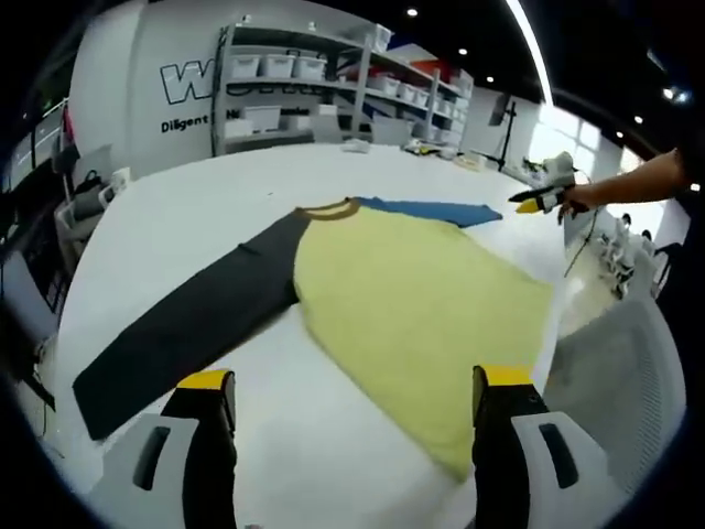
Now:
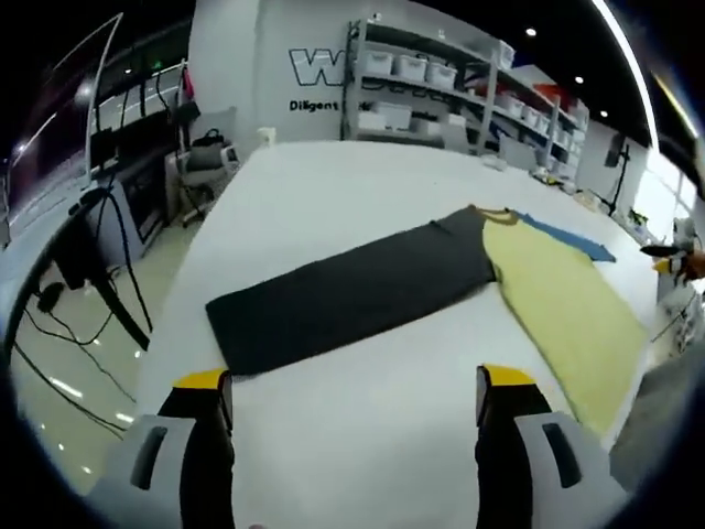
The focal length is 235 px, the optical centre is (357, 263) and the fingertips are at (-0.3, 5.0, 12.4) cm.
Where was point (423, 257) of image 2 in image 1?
[220, 292]
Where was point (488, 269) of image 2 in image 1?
[289, 288]
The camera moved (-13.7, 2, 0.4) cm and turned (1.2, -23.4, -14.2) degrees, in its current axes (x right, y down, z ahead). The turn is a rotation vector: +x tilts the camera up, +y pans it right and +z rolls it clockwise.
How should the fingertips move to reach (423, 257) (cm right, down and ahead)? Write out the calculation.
Match in image 1: (220, 292)
Lens distortion: too large to triangulate
Estimated depth ≈ 27.8 cm
Right of the camera ≈ 8.1 cm
Down from the camera ≈ -0.8 cm
Offset = (right, down, depth) − fingertips = (8.1, -0.8, 27.8) − (-0.3, 5.0, 12.4) = (8.4, -5.8, 15.4) cm
Would the fingertips close on that exact spot? no
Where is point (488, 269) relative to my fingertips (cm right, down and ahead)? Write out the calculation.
Match in image 1: (289, 288)
Lens distortion: too large to triangulate
Estimated depth ≈ 25.7 cm
Right of the camera ≈ 16.2 cm
Down from the camera ≈ 0.7 cm
Offset = (right, down, depth) − fingertips = (16.2, 0.7, 25.7) − (-0.3, 5.0, 12.4) = (16.5, -4.3, 13.3) cm
Would the fingertips close on that exact spot? no
